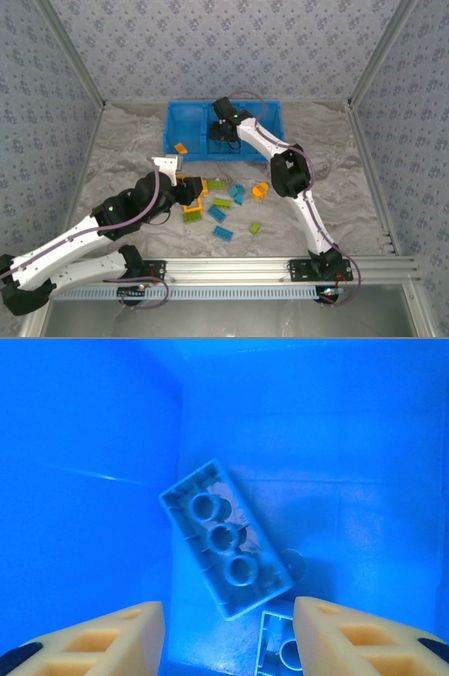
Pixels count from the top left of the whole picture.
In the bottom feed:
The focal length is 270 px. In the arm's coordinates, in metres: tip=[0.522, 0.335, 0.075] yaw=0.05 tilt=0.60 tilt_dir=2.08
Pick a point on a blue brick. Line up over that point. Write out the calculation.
Blue brick: at (224, 540)
Where the gripper would land: (244, 595)
Gap right in the image ≈ -0.009 m
Gap up in the image ≈ 0.023 m
Image right, in the arm's axes = (cos(yaw), sin(yaw)) = (cos(0.05), sin(0.05)) = (0.999, 0.050)
Image up, in the arm's axes = (-sin(yaw), cos(yaw)) = (-0.050, 0.999)
Move = gap right · image right + gap up · image up = -0.009 · (0.999, 0.050) + 0.023 · (-0.050, 0.999) = (-0.010, 0.023) m
New position = tip + move = (0.522, 0.335) + (-0.010, 0.023) = (0.512, 0.358) m
Length of the move = √((-0.010)² + 0.023²) = 0.025 m
Already lined up (within 0.02 m)? 0.025 ≥ 0.02, so no
